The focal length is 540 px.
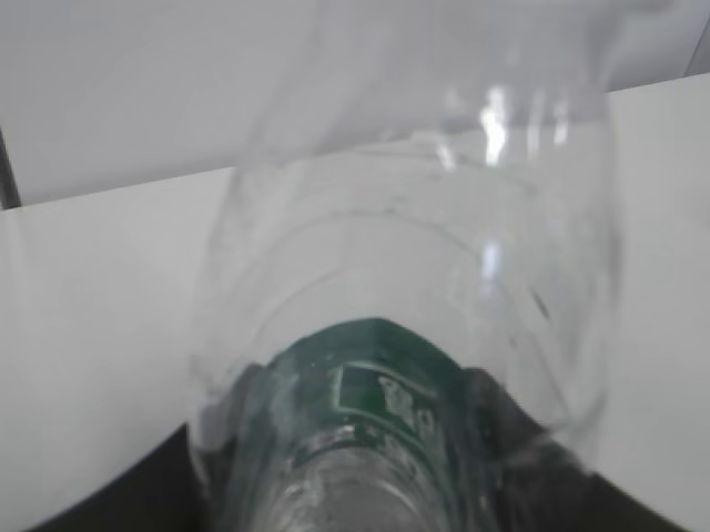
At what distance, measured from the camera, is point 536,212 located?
13.33 inches

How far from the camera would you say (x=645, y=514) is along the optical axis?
0.230ft

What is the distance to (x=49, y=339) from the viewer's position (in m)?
0.201

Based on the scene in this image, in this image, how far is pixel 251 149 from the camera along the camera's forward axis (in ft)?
1.131

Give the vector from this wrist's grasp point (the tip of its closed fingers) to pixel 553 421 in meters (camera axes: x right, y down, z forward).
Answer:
(0.070, 0.032, 0.079)

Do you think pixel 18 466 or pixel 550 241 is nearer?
pixel 18 466

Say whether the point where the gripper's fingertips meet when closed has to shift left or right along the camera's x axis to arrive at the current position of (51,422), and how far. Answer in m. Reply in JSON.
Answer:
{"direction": "left", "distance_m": 0.098}

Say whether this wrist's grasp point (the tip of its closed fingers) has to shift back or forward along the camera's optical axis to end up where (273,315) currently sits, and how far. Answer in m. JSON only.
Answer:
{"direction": "forward", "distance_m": 0.107}

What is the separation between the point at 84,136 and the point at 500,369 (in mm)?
228

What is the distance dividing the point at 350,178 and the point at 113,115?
0.444 feet

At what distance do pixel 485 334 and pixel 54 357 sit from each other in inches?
6.62

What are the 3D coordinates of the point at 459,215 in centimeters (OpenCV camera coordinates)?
(6.2, -1.9, 32.1)

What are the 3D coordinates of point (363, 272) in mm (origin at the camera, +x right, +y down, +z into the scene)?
(4, 12, 262)

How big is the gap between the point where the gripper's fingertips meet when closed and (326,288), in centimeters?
12.9

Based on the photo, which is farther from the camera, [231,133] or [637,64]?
[637,64]

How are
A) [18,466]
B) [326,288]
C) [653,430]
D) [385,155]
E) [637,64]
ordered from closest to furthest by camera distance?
[18,466], [653,430], [326,288], [385,155], [637,64]

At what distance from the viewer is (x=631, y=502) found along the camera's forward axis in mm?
73

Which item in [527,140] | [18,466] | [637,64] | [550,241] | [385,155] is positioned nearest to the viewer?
[18,466]

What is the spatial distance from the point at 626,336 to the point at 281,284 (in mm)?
152

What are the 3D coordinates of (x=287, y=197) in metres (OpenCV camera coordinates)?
(-0.038, -0.028, 0.310)

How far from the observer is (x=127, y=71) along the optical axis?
0.270m

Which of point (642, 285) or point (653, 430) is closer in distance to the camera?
point (653, 430)

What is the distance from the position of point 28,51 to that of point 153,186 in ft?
0.279

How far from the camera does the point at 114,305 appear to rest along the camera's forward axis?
0.220 meters

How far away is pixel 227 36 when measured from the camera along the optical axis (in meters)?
0.290

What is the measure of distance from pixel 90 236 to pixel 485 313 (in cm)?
18.5

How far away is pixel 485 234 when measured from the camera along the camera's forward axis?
30.8cm
